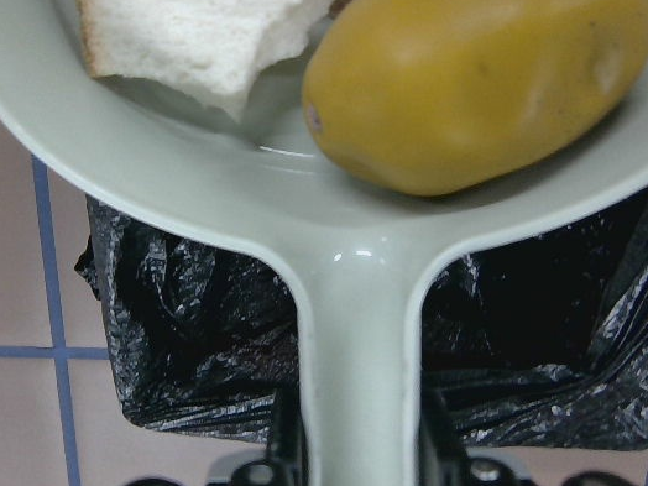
### Is the distance from the camera to the surface at (474, 354) greater than the distance to the surface at (14, 350)? True or false?
False.

### Next, the distance between the surface at (491, 285) and the surface at (47, 291). Roughly is fine.
0.32m.

### When you look at this photo, can you tell me which of the two, the surface at (167, 287) or the surface at (47, 291), is positioned farther away from the camera that took it?
The surface at (47, 291).

### Of the surface at (360, 445) and the surface at (491, 285), which has the smaller depth?
The surface at (360, 445).

